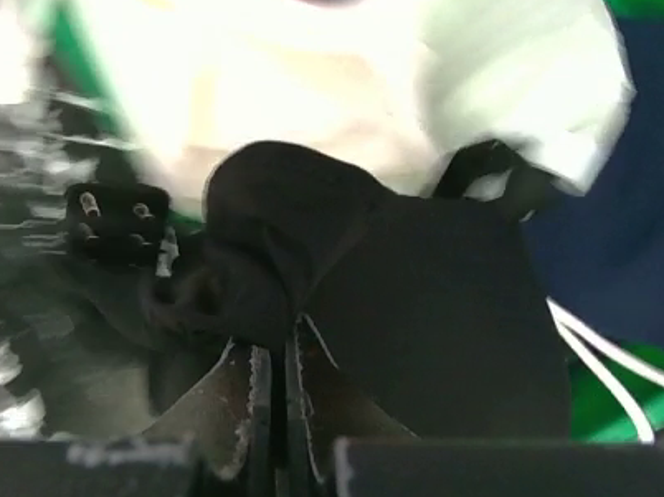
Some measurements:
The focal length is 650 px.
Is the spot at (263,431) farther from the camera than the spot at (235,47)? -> no
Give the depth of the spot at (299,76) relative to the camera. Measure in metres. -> 0.271
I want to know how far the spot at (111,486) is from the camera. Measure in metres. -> 0.032
